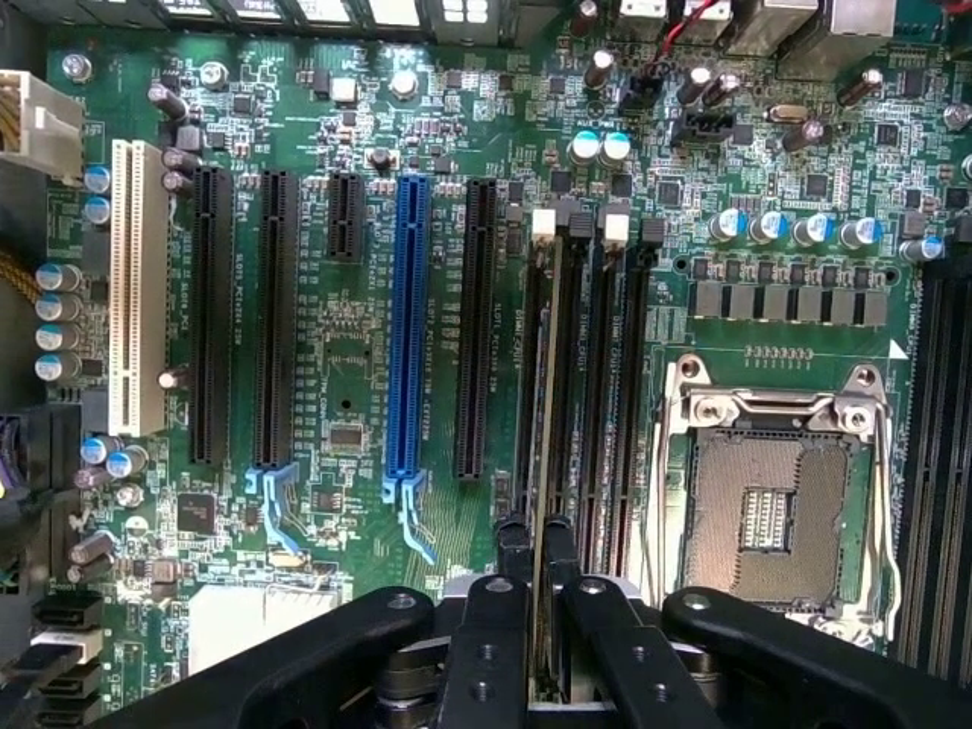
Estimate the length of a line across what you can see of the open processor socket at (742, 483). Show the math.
Physical span ≈ 7.6 cm
Edges: (650, 467), (890, 509)
Span in the image = √((890 − 650)² + (509 − 467)²) = 244 px
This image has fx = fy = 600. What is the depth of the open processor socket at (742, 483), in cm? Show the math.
Distance from the camera = focal length × physical span / span in the image = 600 × 7.6 / 244 = 18.7 cm
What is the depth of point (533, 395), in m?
0.19
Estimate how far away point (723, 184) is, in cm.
18.4
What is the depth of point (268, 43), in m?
0.18
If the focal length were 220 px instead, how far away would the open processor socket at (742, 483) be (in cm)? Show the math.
Distance from the camera = focal length × physical span / span in the image = 220 × 7.6 / 244 = 6.9 cm
